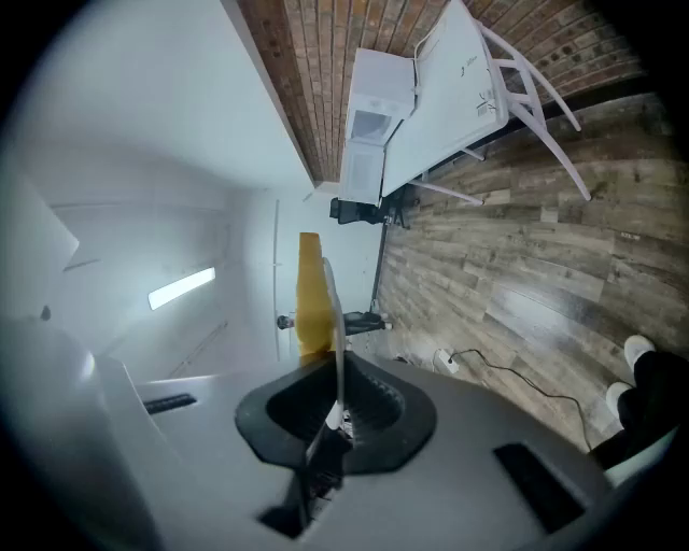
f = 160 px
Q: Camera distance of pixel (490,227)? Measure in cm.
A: 86.8 cm.
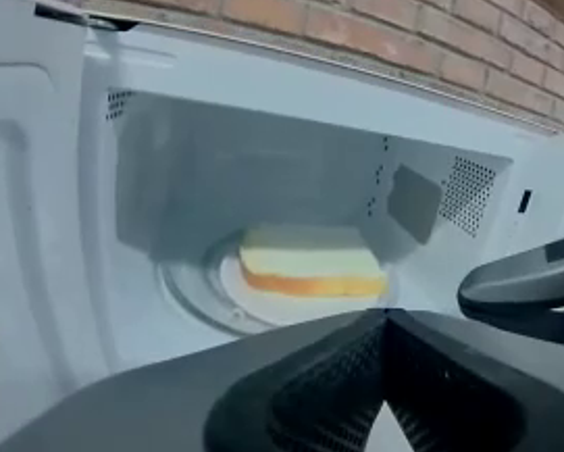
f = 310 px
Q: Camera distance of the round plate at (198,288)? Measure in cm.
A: 30.6 cm.
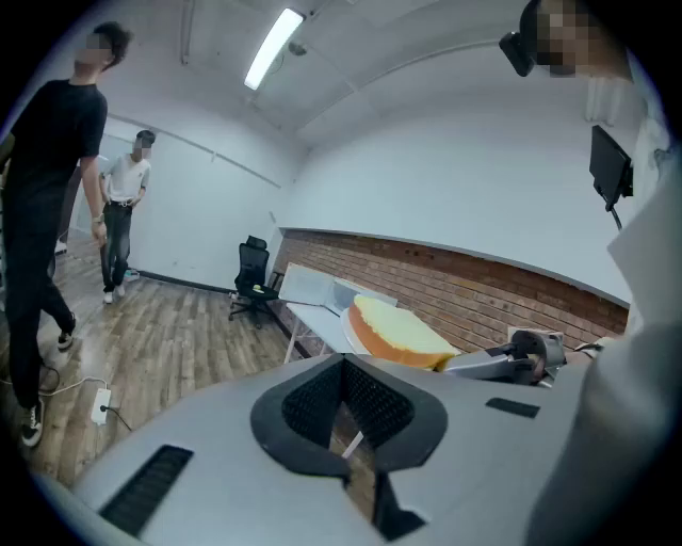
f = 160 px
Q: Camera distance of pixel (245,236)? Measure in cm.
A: 251.6 cm.
